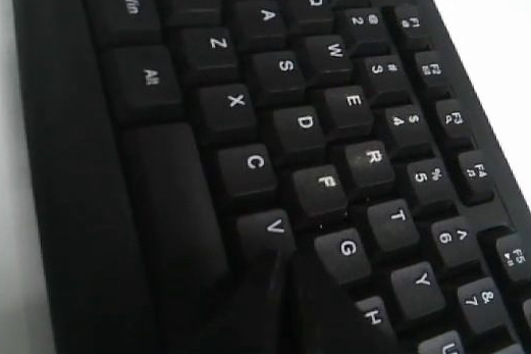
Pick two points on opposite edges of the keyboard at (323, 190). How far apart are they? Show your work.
Real size ≈ 14.8 cm
Edge pixels: (34, 190), (519, 190)
Size in the image = 519 - 34 = 485 px
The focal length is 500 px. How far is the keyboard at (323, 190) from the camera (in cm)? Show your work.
Distance = focal length · real size / size in the image = 500 · 14.8 / 485 = 15.3 cm
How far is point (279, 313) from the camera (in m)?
0.093
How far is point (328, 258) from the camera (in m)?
0.132
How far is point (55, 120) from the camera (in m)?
0.127
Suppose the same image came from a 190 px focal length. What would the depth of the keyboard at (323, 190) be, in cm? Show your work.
Distance = focal length · real size / size in the image = 190 · 14.8 / 485 = 5.8 cm
